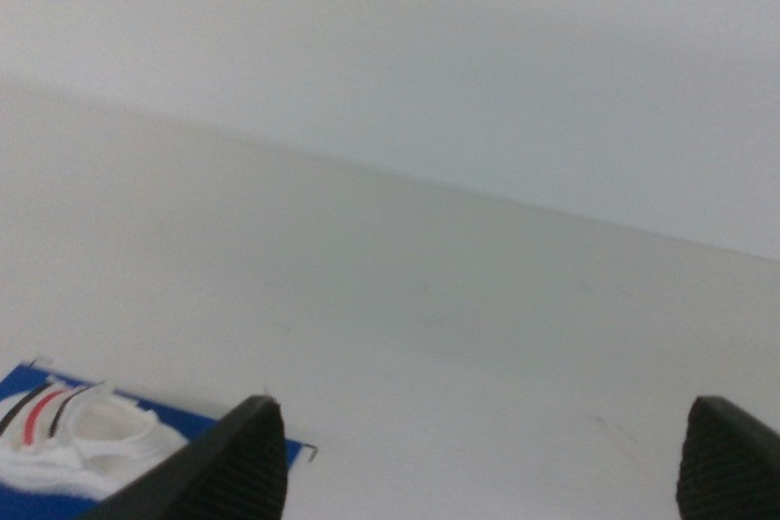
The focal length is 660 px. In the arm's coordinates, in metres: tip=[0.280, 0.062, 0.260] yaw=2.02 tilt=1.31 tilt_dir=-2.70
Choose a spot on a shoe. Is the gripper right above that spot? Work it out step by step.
Shoe: pixel (65, 437)
Spot straight below the gripper: below the picture
Gap right in the picture ~ -0.209 m
Gap up in the picture ~ 0.156 m
Picture right, in the arm's axes = (cos(yaw), sin(yaw)) = (cos(2.02), sin(2.02)) = (-0.434, 0.901)
Picture up, in the arm's axes = (-sin(yaw), cos(yaw)) = (-0.901, -0.434)
Move = gap right * picture right + gap up * picture up = -0.209 * (-0.434, 0.901) + 0.156 * (-0.901, -0.434) = (-0.050, -0.256) m
New position = tip + move = (0.280, 0.062) + (-0.050, -0.256) = (0.230, -0.194) m
Length of the move = sqrt((-0.050)**2 + (-0.256)**2) = 0.261 m
Lined up (within 0.02 m)? 0.261 >= 0.02, so no
